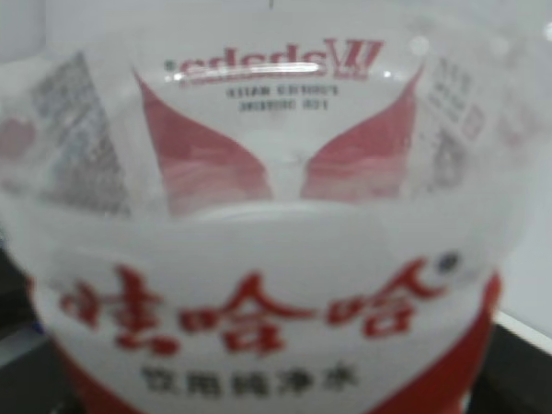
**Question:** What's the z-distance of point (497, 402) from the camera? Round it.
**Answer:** 6 cm

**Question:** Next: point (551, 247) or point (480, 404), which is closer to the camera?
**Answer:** Point (480, 404)

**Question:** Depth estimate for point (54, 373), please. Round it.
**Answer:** 7 cm

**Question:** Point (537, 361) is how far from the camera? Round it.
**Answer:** 7 cm

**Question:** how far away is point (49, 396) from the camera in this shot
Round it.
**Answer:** 6 cm

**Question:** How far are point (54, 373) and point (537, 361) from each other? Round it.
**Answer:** 7 cm

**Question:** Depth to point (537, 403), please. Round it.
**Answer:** 6 cm

